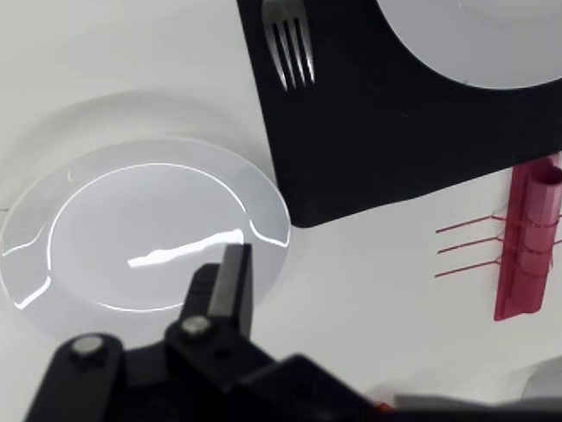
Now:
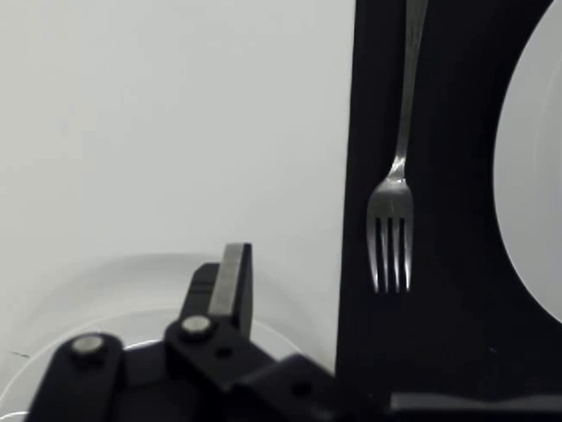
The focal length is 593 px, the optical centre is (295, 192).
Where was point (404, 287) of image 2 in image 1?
[310, 80]
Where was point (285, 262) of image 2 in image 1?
[201, 81]
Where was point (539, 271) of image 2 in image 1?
[424, 38]
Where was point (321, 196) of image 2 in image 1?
[215, 14]
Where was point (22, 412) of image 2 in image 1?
[20, 252]
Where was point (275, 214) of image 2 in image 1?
[178, 40]
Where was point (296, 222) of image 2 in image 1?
[199, 43]
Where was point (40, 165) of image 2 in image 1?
out of view
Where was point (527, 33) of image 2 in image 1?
out of view
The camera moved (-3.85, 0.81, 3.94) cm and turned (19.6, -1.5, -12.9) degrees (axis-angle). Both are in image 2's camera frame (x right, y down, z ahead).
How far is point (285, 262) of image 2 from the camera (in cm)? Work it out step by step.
Same point in image 1: (201, 81)
Lens distortion: small
Without the rotation = (201, 81) rotated by (-19.6, 1.5, 12.9) degrees = (222, 268)
Shift in x = 222 − 285 = -63 px
Pixels from centre = 222 − 295 = -73 px
Depth = (focal length × move right − pixels from centre × move ahead) / shift = (593 × (-3.85) − (-73) × 3.94) / (-63) = (-2283.05 − (-287.62)) / (-63) = -1995.43 / (-63) = 31.7 cm
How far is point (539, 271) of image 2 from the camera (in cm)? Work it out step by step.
Same point in image 1: (424, 38)
Lens distortion: small
Without the rotation = (424, 38) rotated by (-19.6, 1.5, 12.9) degrees = (446, 276)
Shift in x = 446 − 539 = -93 px
Pixels from centre = 446 − 295 = 151 px
Depth = (focal length × move right − pixels from centre × move ahead) / shift = (593 × (-3.85) − 151 × 3.94) / (-93) = (-2283.05 − 594.94) / (-93) = -2877.99 / (-93) = 30.9 cm
